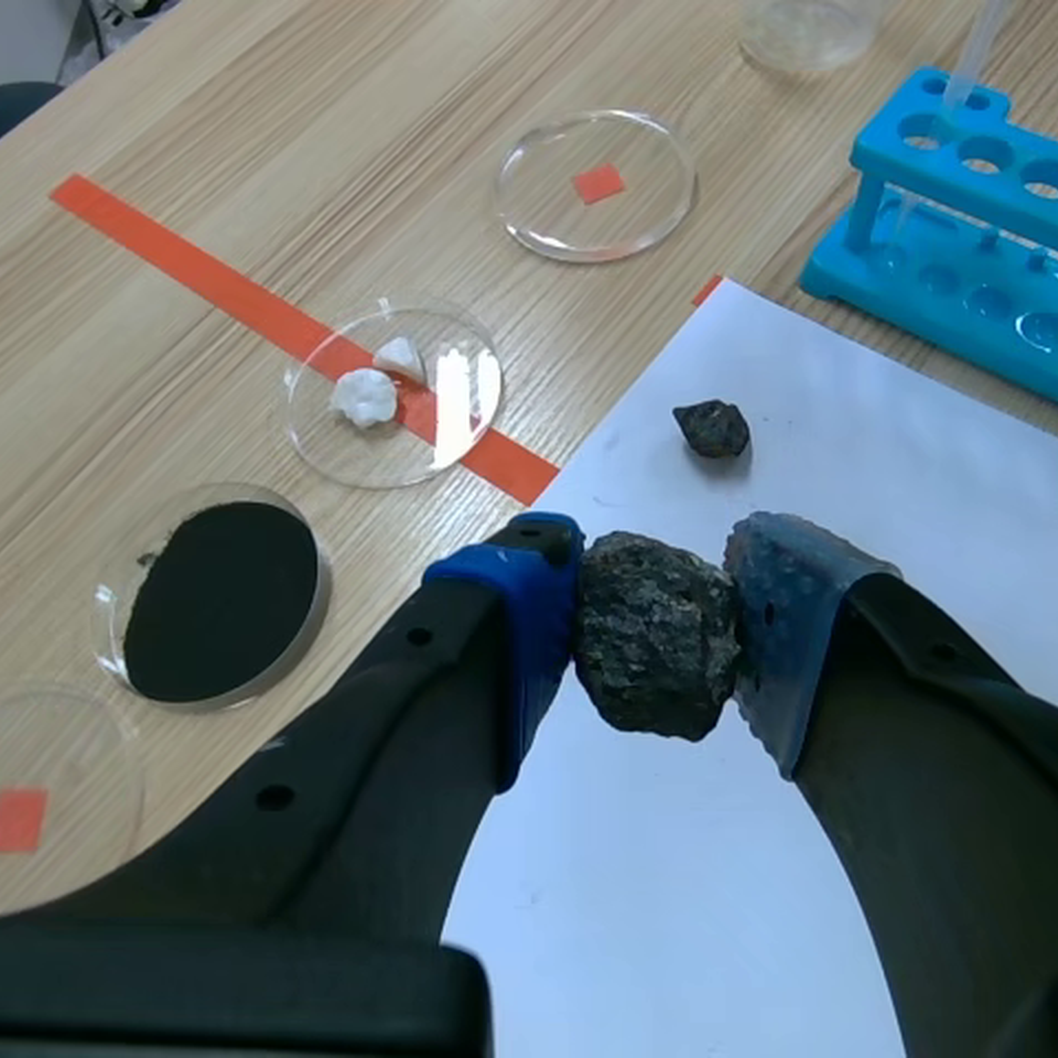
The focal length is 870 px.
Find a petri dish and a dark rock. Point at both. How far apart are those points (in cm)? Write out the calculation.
Petri dish: pixel (596, 186), depth ≈ 39.7 cm
Dark rock: pixel (653, 633), depth ≈ 12.8 cm
Offset across the image ≈ 17.8 cm
Depth offset = 39.7 - 12.8 = 26.9 cm
Total distance = √(offset across the image² + depth offset²) = √(17.8² + 26.9²) = 32.3 cm
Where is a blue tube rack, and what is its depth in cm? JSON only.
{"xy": [992, 276], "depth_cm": 33.6}
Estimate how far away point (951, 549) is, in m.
0.304
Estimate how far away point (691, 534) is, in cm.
31.6
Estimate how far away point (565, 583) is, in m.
0.128
